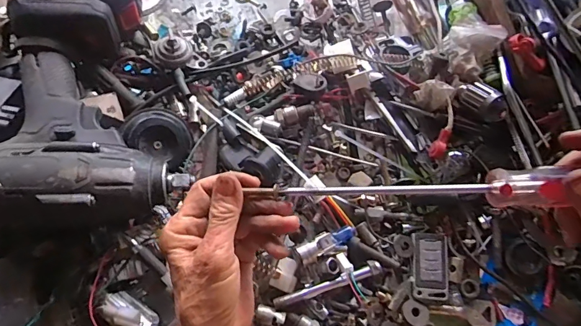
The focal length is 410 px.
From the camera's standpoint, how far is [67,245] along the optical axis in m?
0.364

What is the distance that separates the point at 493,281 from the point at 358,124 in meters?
0.191

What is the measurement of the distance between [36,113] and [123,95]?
0.083 metres

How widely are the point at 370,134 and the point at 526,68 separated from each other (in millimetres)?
151

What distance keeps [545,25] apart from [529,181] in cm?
17.5

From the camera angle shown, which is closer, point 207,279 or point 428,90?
point 207,279

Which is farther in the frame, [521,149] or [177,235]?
[521,149]

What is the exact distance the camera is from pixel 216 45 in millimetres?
444

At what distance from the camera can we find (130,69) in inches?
17.12

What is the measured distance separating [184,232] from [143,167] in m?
0.075

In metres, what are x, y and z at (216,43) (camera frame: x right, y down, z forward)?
(-0.081, -0.131, 0.446)

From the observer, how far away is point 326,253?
36.7 cm

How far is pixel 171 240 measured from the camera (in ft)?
0.948

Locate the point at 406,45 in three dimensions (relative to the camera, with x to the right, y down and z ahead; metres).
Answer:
(0.122, -0.123, 0.427)

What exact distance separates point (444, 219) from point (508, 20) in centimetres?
19.7

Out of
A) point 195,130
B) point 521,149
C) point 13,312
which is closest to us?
point 13,312

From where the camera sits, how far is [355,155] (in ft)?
1.322

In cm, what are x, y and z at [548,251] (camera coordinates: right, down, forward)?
(23.2, 8.0, 36.6)

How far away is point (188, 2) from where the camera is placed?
46.4cm

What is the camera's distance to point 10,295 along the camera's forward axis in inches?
13.02

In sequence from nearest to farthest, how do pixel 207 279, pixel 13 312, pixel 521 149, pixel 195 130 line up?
pixel 207 279 < pixel 13 312 < pixel 521 149 < pixel 195 130

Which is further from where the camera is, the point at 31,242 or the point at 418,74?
the point at 418,74

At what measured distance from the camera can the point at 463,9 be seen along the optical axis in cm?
41.2
